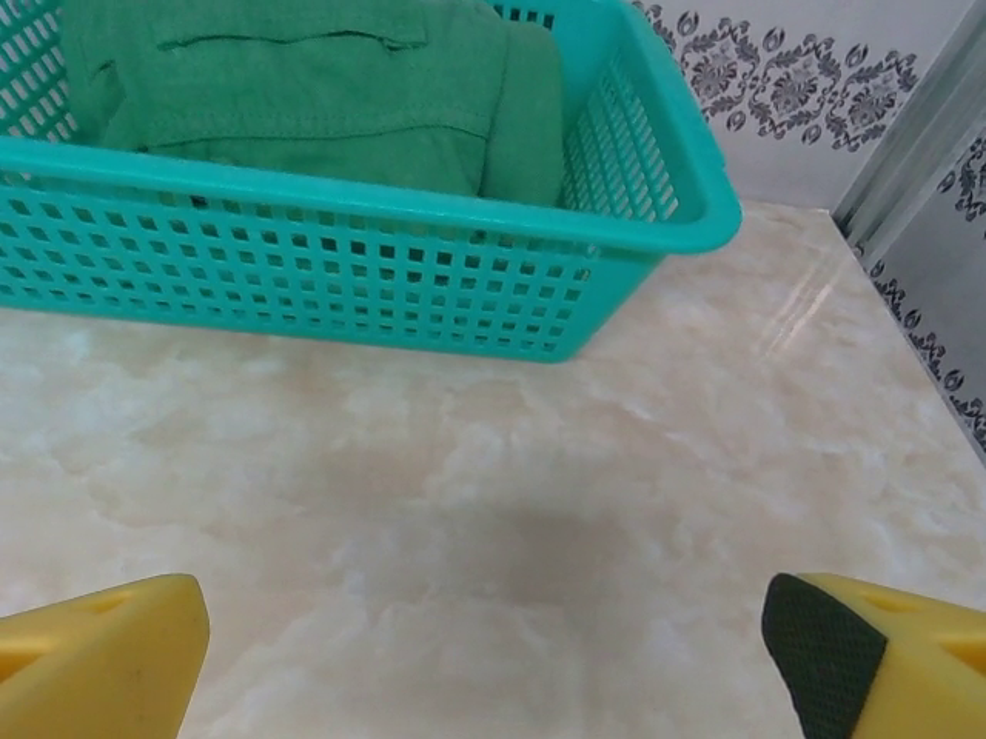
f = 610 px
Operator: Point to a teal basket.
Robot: (384, 200)
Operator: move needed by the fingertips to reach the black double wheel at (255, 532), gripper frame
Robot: not in this picture
